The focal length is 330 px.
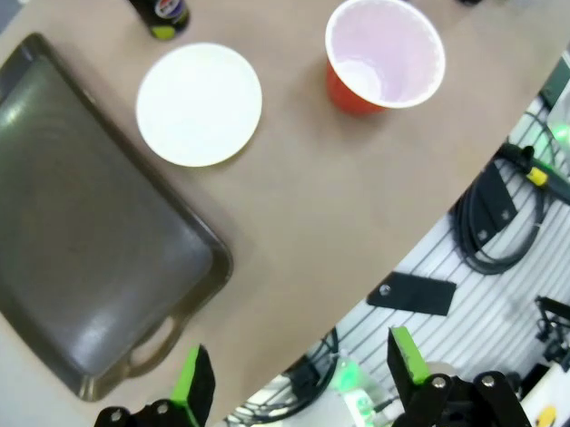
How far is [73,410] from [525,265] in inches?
31.74

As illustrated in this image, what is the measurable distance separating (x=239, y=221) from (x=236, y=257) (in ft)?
0.121

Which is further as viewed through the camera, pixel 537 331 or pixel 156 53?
pixel 537 331

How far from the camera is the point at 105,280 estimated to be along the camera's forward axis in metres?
0.326

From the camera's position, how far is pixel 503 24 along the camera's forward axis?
32.9 cm

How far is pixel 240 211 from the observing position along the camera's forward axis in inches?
13.03

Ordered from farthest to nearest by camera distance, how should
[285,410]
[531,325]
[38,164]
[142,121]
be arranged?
1. [531,325]
2. [285,410]
3. [38,164]
4. [142,121]

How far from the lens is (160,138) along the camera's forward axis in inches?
10.68

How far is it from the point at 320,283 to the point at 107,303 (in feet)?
0.794

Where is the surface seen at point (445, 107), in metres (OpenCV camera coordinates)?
(0.183, -0.122, 0.334)

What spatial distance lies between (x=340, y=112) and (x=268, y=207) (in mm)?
124

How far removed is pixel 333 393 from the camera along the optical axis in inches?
18.86

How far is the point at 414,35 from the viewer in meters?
0.229

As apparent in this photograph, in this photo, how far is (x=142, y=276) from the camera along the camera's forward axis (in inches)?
12.89

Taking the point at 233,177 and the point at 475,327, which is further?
the point at 475,327

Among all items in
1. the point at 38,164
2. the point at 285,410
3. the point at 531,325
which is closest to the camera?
the point at 38,164

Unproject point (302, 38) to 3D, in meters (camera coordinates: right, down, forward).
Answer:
(0.019, -0.188, 0.319)

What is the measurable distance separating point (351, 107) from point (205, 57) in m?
0.144

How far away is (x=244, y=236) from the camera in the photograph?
1.093ft

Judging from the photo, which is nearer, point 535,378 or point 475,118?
point 475,118

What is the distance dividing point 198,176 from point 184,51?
0.125 m

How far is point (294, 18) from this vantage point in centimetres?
31.6

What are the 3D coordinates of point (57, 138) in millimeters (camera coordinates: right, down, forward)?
(-260, -87, 308)
